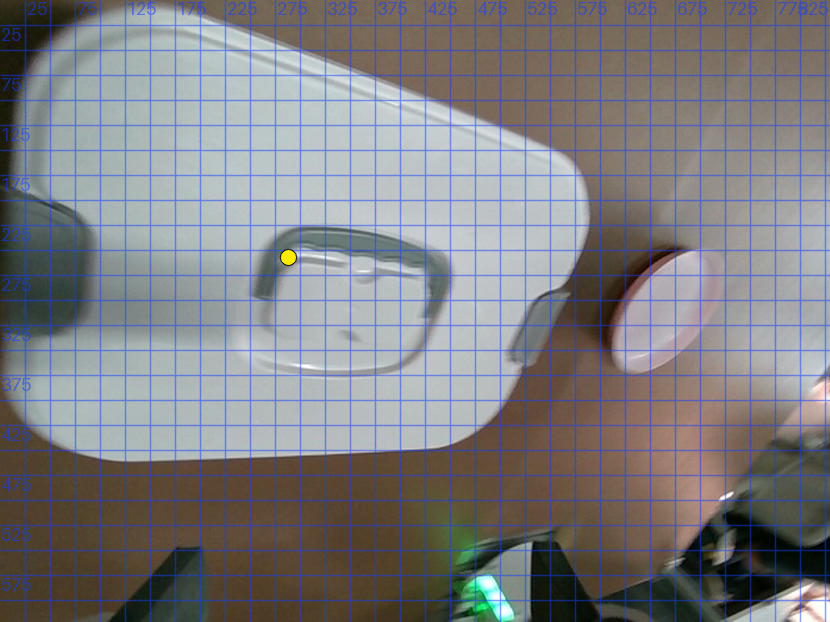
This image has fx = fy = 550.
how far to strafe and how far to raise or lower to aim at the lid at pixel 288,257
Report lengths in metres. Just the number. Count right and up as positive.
(-0.054, 0.099)
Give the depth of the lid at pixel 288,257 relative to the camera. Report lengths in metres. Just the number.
0.298
